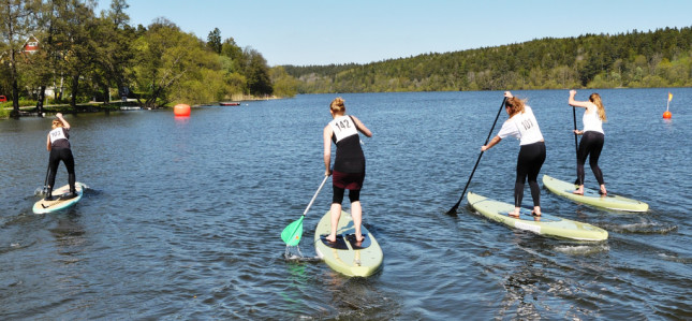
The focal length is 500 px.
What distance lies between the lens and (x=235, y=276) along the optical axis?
8219 millimetres

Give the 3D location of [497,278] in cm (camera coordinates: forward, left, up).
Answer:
(789, -239, -186)

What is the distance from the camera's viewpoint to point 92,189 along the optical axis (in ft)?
52.7

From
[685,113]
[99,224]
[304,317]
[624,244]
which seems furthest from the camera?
[685,113]

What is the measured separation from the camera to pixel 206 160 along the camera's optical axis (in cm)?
2353

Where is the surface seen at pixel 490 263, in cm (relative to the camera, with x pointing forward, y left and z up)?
(859, -249, -177)

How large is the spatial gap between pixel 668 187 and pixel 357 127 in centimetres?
1106

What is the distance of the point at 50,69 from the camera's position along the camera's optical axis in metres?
58.7

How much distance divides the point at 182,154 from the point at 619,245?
2165cm

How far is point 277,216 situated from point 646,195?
9.88 metres

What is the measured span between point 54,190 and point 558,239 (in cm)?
1373

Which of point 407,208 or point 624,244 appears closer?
point 624,244

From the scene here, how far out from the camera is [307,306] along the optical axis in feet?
22.8

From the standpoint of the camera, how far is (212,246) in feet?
32.6

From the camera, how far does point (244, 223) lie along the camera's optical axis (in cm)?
1168

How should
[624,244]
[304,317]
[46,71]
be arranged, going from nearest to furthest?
1. [304,317]
2. [624,244]
3. [46,71]

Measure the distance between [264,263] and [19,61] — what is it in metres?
61.7

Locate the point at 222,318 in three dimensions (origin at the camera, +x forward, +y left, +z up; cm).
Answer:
(667, 165, -211)

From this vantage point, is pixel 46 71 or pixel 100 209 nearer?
pixel 100 209

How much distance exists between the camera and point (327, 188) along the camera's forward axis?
1627 centimetres

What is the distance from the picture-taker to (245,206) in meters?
13.5

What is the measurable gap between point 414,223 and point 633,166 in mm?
11544

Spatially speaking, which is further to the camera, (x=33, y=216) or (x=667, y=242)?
(x=33, y=216)
